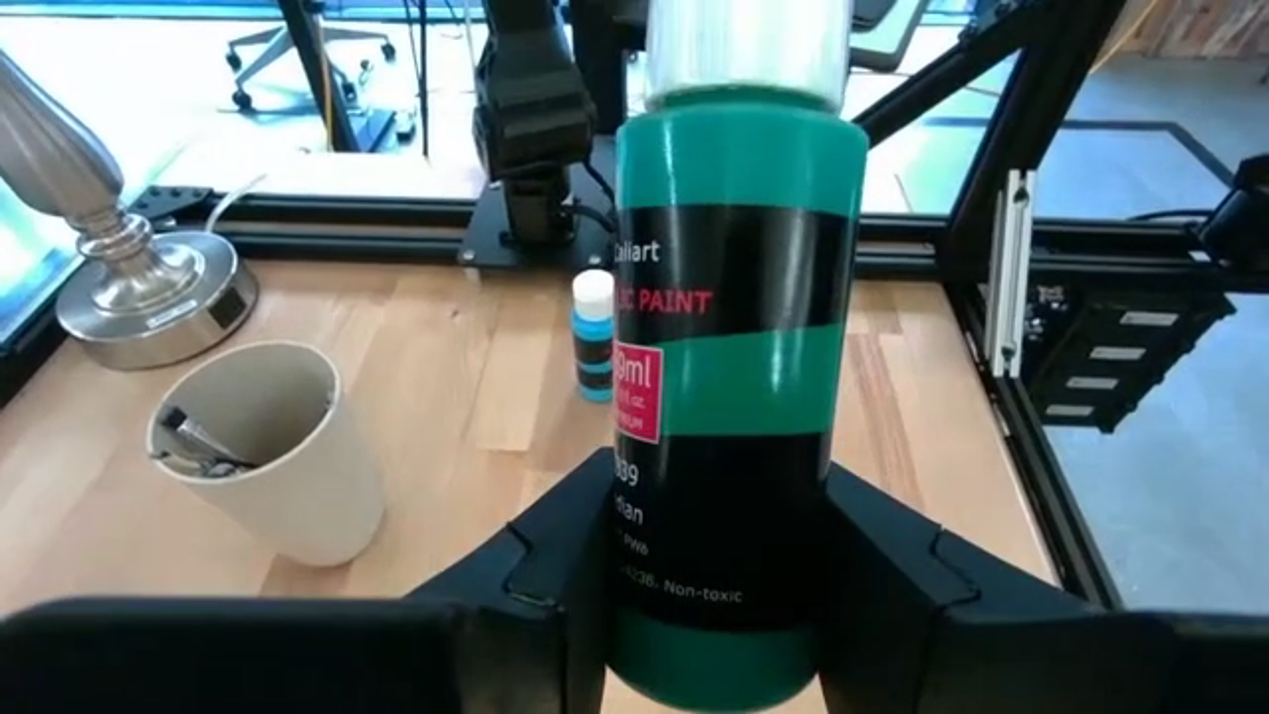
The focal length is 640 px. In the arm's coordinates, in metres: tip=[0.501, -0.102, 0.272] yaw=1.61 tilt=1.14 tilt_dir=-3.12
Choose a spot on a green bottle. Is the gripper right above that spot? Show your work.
Green bottle: pixel (730, 377)
Where the gripper would land: (699, 475)
Gap right in the image ≈ 0.000 m
Gap up in the image ≈ -0.011 m (measured in the arm's xy plane; from this camera angle, the point appears above the landing spot)
Image right, in the arm's axes = (cos(yaw), sin(yaw)) = (cos(1.61), sin(1.61)) = (-0.039, 0.999)
Image up, in the arm's axes = (-sin(yaw), cos(yaw)) = (-0.999, -0.039)
Move = gap right × image right + gap up × image up = 0.000 × (-0.039, 0.999) + (-0.011) × (-0.999, -0.039) = (0.011, 0.000) m
Target = tip + move = (0.501, -0.102) + (0.011, 0.000) = (0.512, -0.102) m
Distance to move = √(0.011² + 0.000²) = 0.011 m
Lined up (within 0.02 m)? 0.011 < 0.02, so yes
